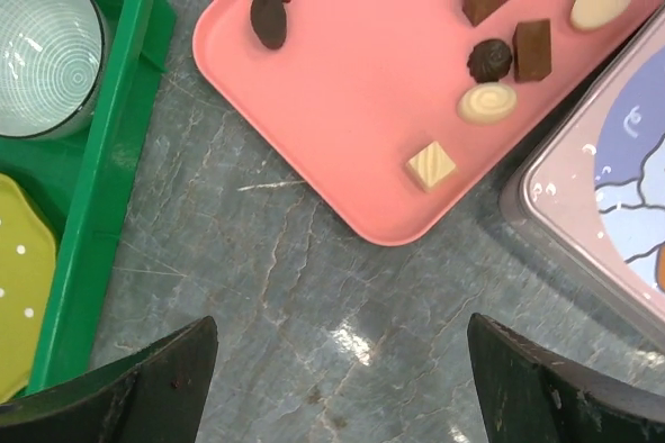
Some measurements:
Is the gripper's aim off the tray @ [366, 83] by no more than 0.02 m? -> nope
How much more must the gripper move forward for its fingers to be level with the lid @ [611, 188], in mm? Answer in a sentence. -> Ignoring sideways offset, the lid @ [611, 188] is ahead of the fingertips along the tool axis by 107 mm.
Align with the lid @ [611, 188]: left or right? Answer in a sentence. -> In the photo, the lid @ [611, 188] is found to the right of the gripper.
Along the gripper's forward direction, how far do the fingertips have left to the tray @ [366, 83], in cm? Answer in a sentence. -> Along the tool axis, the tray @ [366, 83] sits beyond the tool tip by 21.8 cm.
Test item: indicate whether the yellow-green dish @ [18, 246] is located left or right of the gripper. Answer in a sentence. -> To bring the tool in line with the yellow-green dish @ [18, 246], nudge it left.
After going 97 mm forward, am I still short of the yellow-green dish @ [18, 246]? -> yep
